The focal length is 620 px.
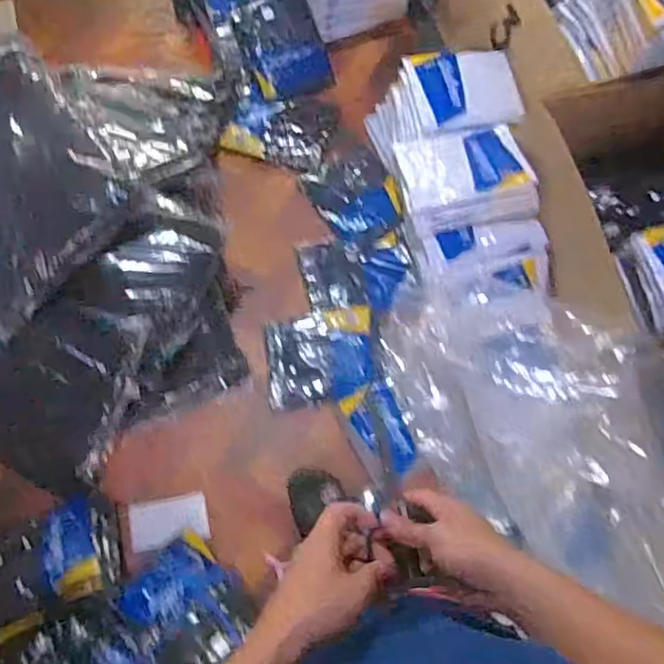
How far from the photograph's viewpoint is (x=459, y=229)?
57.96 inches

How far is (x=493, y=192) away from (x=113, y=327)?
0.926 metres

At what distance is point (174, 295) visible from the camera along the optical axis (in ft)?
4.738

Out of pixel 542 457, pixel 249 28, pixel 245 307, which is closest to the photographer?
pixel 542 457

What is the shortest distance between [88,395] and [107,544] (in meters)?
0.334

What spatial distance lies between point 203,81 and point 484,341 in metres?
1.132

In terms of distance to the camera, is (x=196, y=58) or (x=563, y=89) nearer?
(x=563, y=89)

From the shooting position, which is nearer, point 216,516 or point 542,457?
point 542,457

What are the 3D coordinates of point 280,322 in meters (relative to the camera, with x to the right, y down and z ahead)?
(-0.133, -0.023, 1.609)

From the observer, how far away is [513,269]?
1481 mm

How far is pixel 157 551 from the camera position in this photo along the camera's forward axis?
1.327 metres

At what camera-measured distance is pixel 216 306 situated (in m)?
1.507

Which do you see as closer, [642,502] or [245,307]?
[642,502]

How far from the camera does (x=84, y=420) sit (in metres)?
1.413

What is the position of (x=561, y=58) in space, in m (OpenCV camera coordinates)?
(0.584, -0.696, 1.631)

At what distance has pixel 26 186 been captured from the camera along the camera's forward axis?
132.0 cm

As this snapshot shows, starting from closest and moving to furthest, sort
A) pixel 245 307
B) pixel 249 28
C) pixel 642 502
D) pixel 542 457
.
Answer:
pixel 642 502
pixel 542 457
pixel 245 307
pixel 249 28

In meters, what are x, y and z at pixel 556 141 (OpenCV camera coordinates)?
(0.525, -0.445, 1.491)

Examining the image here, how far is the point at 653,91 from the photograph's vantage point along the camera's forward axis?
159.2 cm

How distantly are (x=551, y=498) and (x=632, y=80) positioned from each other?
41.47 inches

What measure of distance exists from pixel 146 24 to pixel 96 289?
1.048m

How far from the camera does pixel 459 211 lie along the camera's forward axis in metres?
1.462

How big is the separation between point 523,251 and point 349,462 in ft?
2.145
